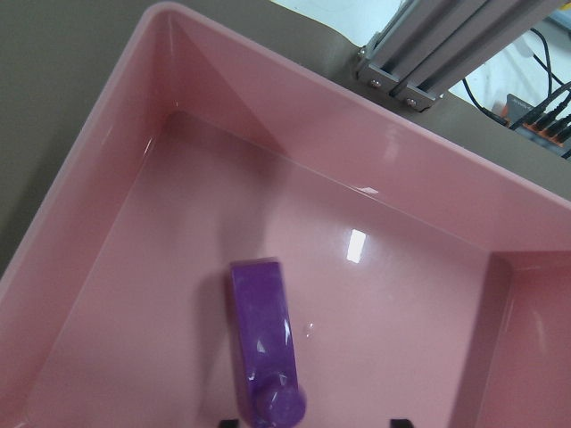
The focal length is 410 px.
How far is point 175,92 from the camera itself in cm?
27.1

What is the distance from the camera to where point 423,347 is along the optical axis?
31.1 cm

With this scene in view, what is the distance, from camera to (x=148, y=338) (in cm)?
26.7

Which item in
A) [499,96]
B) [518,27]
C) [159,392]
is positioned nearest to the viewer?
[518,27]

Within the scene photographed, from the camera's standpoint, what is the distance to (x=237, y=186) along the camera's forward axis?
0.297 m

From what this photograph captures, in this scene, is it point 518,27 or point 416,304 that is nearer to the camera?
point 518,27

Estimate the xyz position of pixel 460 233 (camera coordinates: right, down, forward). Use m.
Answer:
(0.137, 0.013, 0.326)

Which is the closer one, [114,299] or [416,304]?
[114,299]

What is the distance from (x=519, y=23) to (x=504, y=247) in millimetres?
164

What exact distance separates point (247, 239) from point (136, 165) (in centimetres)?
8.9

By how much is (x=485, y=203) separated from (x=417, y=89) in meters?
0.106

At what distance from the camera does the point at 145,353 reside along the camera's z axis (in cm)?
26.5

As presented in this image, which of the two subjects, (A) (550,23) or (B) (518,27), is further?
(A) (550,23)

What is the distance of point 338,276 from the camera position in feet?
0.998

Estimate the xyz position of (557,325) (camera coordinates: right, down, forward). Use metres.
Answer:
(0.189, 0.076, 0.287)

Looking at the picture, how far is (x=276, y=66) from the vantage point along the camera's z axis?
21.5 cm

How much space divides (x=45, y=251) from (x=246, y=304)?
0.385ft

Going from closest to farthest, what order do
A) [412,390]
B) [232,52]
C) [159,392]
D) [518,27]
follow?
[232,52]
[518,27]
[159,392]
[412,390]

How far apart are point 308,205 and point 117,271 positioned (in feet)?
0.455

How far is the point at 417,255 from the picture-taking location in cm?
32.3

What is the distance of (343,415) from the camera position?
0.948ft

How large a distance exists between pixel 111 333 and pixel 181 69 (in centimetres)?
16.8

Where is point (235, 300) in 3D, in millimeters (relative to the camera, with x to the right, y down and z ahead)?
(-31, 52, 259)
